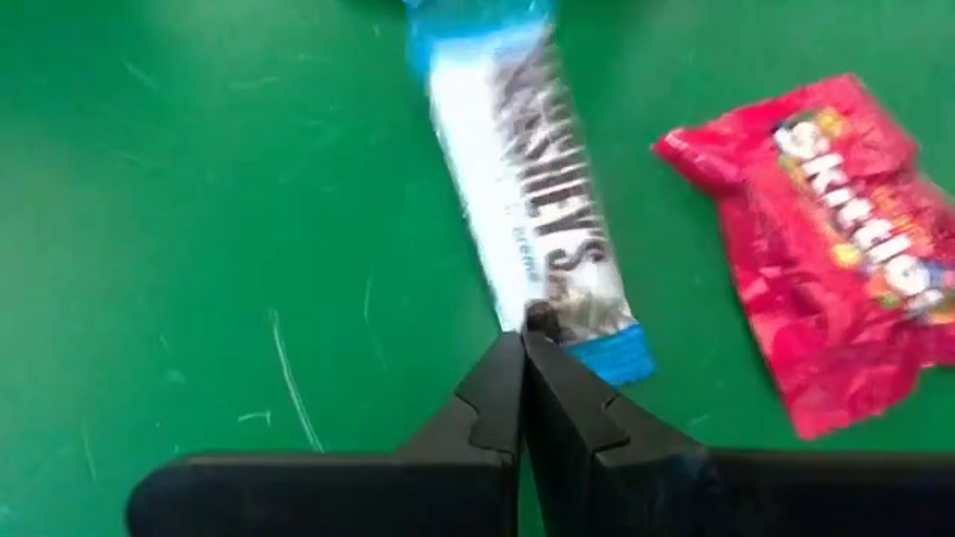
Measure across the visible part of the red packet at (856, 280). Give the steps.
True span ≈ 7.8 cm
Endpoints: (765, 100), (912, 391)
Span in pixels = sqrt((912 - 765)^2 + (391 - 100)^2) = 326 px
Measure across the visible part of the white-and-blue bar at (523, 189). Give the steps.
True span ≈ 2.9 cm
Endpoints: (463, 206), (590, 171)
Span in pixels = sqrt((590 - 463)^2 + (206 - 171)^2) = 132 px
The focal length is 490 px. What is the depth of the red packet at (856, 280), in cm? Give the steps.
Distance = focal length * true span / span in pixels = 490 * 7.8 / 326 = 11.7 cm
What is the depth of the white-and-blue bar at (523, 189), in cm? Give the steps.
Distance = focal length * true span / span in pixels = 490 * 2.9 / 132 = 10.8 cm
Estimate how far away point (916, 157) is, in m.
0.129
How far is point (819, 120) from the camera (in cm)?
12.4
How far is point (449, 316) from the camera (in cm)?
10.9
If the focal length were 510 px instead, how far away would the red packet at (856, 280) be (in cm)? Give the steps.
Distance = focal length * true span / span in pixels = 510 * 7.8 / 326 = 12.2 cm
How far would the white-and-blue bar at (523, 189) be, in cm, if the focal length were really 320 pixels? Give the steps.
Distance = focal length * true span / span in pixels = 320 * 2.9 / 132 = 7.0 cm
